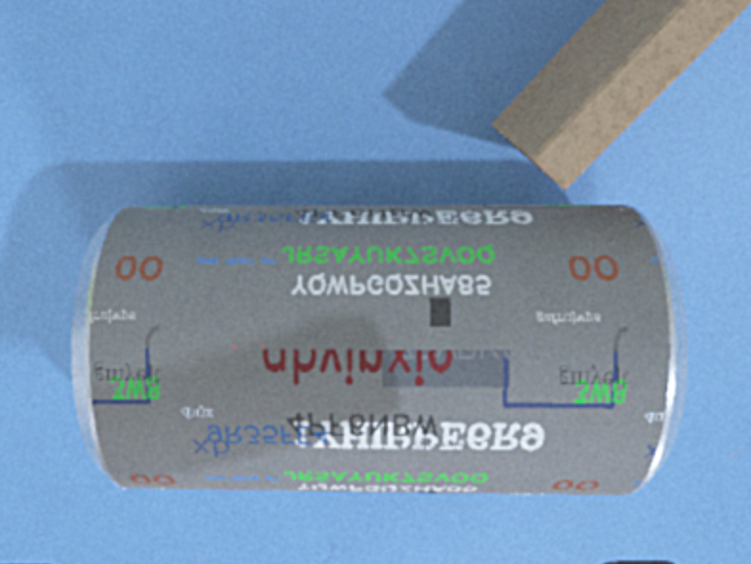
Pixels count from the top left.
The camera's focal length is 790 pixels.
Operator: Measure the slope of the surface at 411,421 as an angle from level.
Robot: Approximately 2°
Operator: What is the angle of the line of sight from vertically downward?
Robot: Approximately 19°
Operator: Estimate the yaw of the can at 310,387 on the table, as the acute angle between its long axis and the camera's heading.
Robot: Approximately 85°
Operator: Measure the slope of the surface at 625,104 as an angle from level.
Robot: Approximately 0°
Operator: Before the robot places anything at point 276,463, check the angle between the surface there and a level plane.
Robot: Approximately 24°
